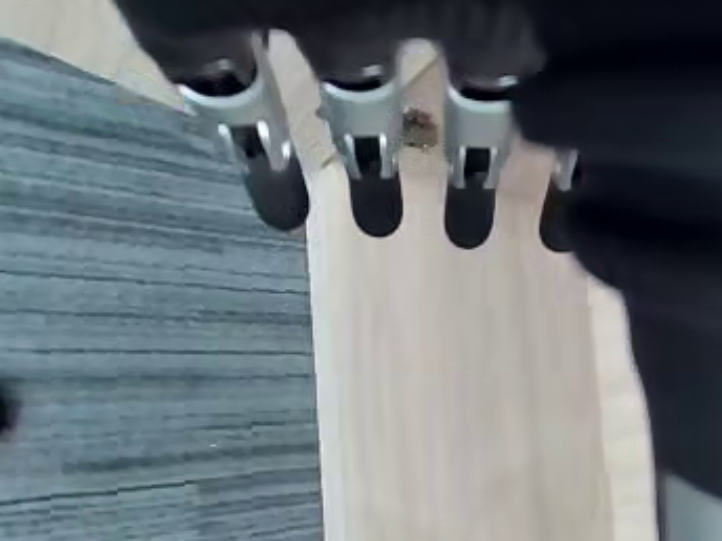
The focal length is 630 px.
From this vantage point, how far off is the surface at (22, 24) in cm? Reply in plain English.
Roughly 52.1 cm.
Answer this for the image: the surface at (131, 273) closer to the camera than the surface at (45, 5)? Reply YES or NO.
NO
Can you tell how far the surface at (175, 445) is from the camera in cm? Reply in plain English.
I'd say 56.9 cm.
